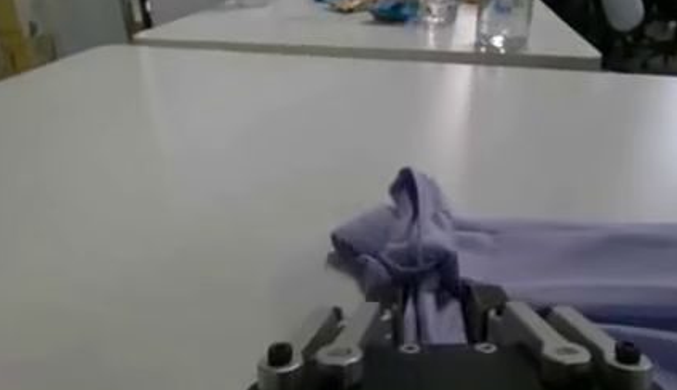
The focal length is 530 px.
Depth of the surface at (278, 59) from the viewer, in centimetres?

approx. 57.9 cm

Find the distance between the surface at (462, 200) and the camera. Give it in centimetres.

approx. 30.2 cm

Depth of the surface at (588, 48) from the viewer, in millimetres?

approx. 610 mm

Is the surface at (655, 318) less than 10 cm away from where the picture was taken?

no

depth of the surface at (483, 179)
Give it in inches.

approx. 12.7 in

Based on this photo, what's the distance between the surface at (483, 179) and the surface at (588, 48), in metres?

approx. 0.399 m

